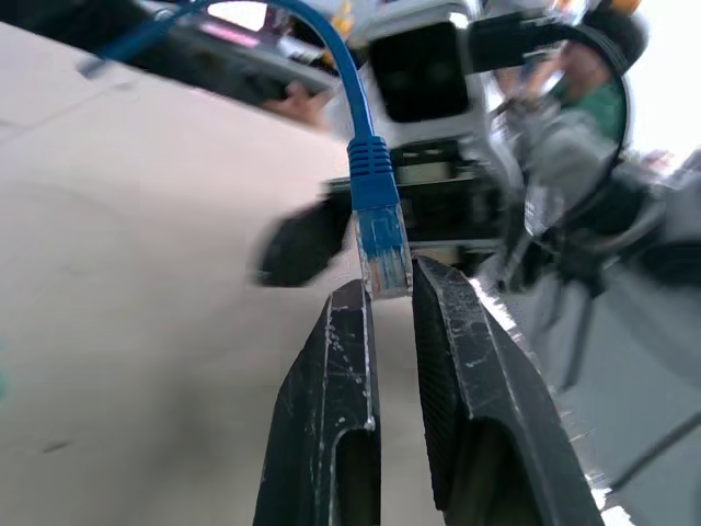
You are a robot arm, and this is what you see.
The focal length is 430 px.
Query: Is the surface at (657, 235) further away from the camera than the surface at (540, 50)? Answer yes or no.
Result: yes
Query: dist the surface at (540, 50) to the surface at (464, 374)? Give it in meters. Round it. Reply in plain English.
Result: The surface at (540, 50) and the surface at (464, 374) are 0.15 m apart.
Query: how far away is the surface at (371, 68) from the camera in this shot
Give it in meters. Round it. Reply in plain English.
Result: As far as I can tell, the surface at (371, 68) is 0.18 m from the camera.
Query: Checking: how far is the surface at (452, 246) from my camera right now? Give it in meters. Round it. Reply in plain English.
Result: Looking through the camera, the surface at (452, 246) is about 0.18 m away.
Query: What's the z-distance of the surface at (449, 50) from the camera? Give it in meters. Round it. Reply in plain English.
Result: The distance from the camera to the surface at (449, 50) is 0.16 m.
